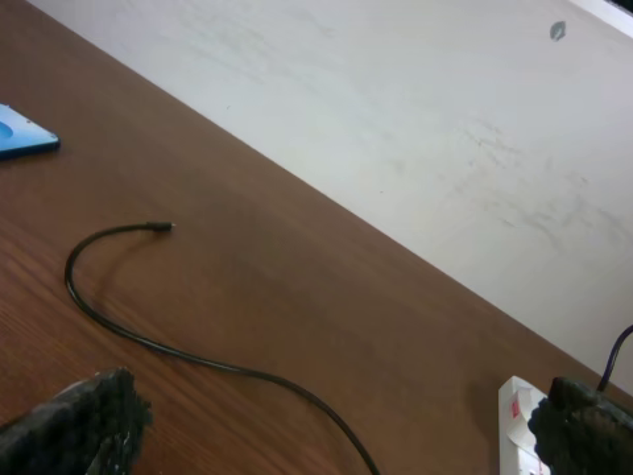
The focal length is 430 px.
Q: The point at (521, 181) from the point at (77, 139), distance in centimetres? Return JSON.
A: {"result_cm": 52.7}
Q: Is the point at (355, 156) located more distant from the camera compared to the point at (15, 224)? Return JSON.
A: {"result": true}
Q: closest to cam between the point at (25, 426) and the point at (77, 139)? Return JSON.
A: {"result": "point at (25, 426)"}
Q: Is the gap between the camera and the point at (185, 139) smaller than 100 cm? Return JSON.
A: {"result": true}
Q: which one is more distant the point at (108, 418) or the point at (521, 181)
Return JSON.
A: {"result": "point at (521, 181)"}
